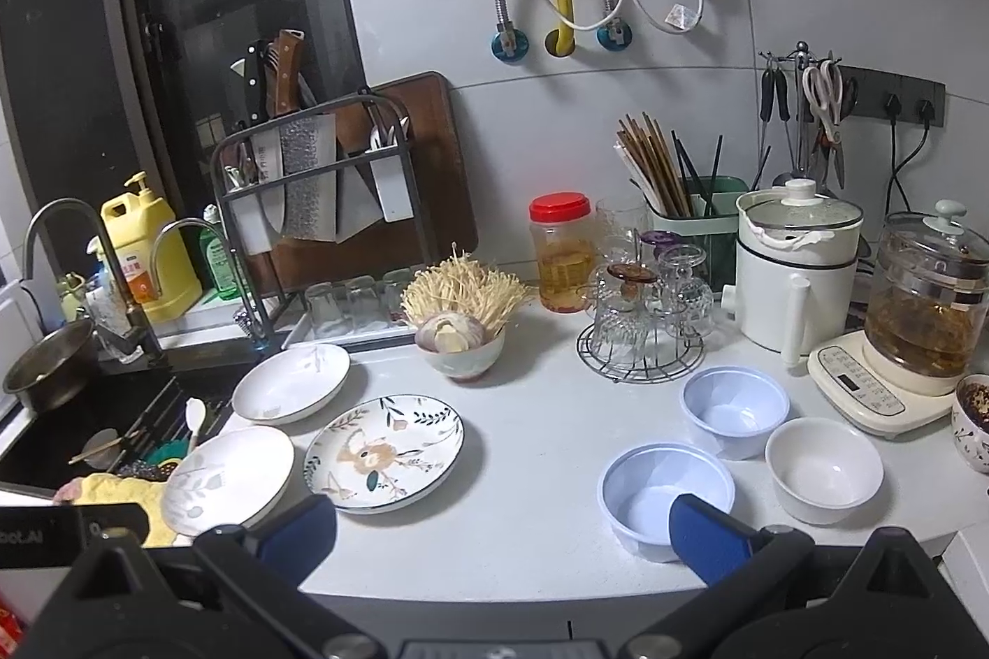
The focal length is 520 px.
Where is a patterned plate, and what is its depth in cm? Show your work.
Pixel: (384, 453)
Edge pixels: (305, 482), (464, 426)
Apparent size = √((464 − 305)² + (482 − 426)²) = 169 px
Actual size ≈ 18.5 cm
Distance = focal length × actual size ÷ apparent size = 520 × 18.5 ÷ 169 = 56.9 cm
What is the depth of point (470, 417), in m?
0.611
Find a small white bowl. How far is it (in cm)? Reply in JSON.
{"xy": [825, 470], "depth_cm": 43.8}
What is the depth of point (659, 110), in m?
0.699
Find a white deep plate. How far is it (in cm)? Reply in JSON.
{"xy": [291, 385], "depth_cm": 72.5}
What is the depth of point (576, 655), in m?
0.055
